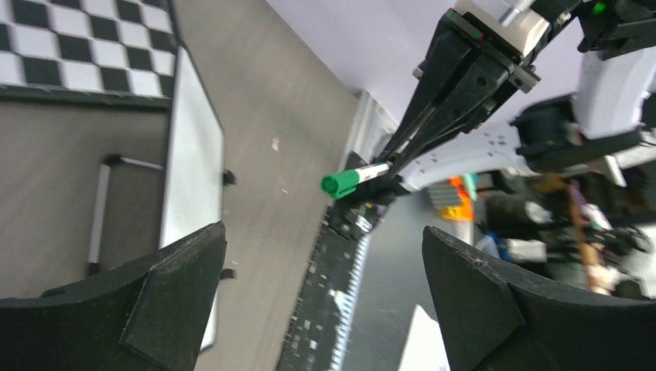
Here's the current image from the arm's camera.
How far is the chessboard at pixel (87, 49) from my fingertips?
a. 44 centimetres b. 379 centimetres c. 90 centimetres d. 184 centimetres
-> a
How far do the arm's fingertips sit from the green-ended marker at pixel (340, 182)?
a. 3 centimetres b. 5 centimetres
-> b
